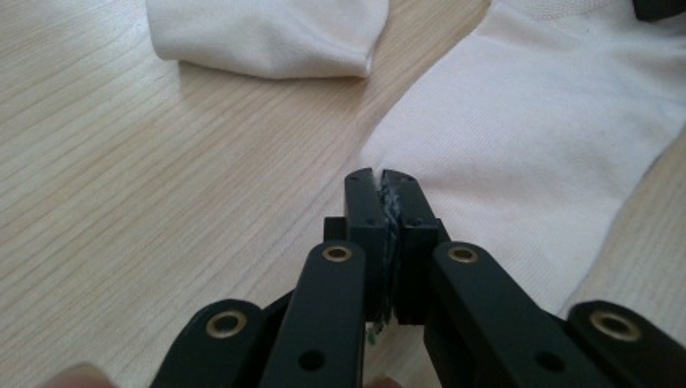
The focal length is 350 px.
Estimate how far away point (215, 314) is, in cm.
6.0
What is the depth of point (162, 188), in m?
0.121
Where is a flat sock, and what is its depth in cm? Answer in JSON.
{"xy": [518, 152], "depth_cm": 10.6}
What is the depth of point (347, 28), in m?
0.144
